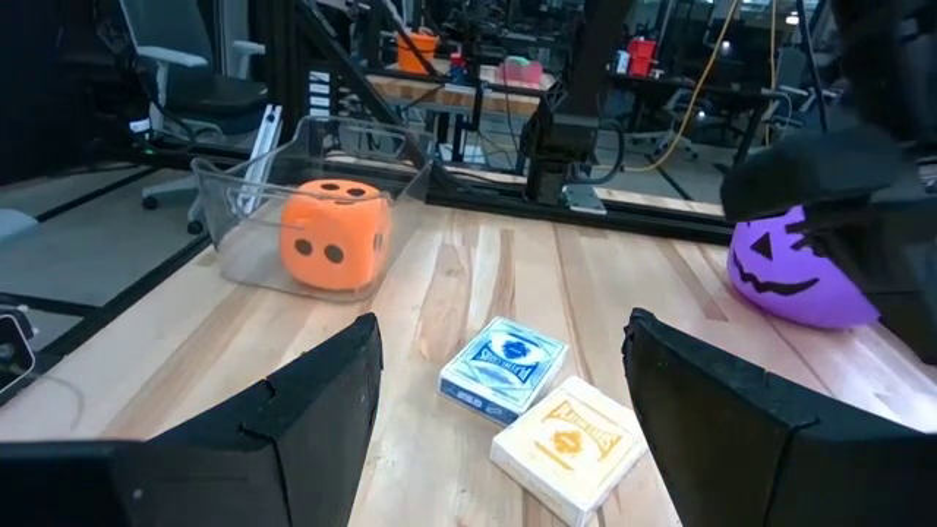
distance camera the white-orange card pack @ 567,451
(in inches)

Roughly 11 inches.

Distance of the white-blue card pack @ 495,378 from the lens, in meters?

Estimated at 0.34 meters.

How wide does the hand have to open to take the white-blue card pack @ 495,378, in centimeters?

Close to 7 centimeters.

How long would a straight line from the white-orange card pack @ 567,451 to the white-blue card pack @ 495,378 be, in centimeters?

Just about 7 centimeters.

